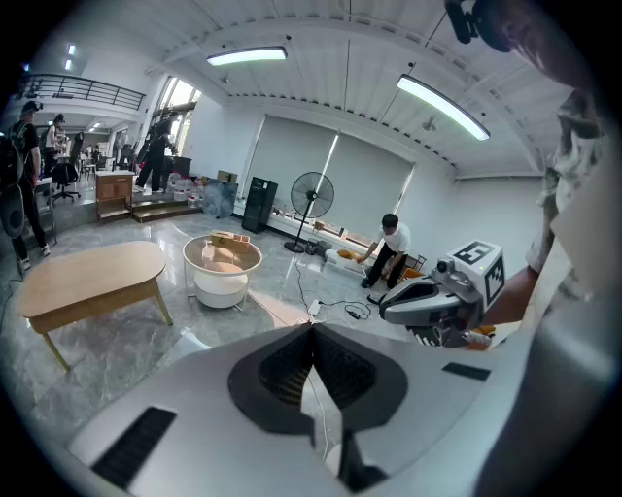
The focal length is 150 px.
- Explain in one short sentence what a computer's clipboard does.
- It temporarily holds copied or cut data so that it can be pasted elsewhere.
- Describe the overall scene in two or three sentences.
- A wide fisheye view shows a bright indoor space with a shiny grey floor, a white ceiling with long lights, and a few pieces of furniture, including a wooden table and a round white-and-wood table. Several people are around the room, one of them bending down near the far wall close to a large black fan. Dark gripper jaws fill the bottom of the view, and another device with a black-and-white marker is on the right.
- what is distance of the point near (230,239) to the camera
I need it in meters. Use a full sentence.
- The distance between the camera and the point near (230,239) comes out to 1.10 meters.
- Who is nearer to the camera, the spot at (220,261) or the standing fan near (312,200)? Use a full sentence.
- The spot at (220,261) and the standing fan near (312,200) differ in depth, and the closer of them is the spot at (220,261).
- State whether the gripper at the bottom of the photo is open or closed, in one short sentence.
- The gripper looks closed, with its jaw tips meeting.
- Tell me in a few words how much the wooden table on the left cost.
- Can't tell from the photo.
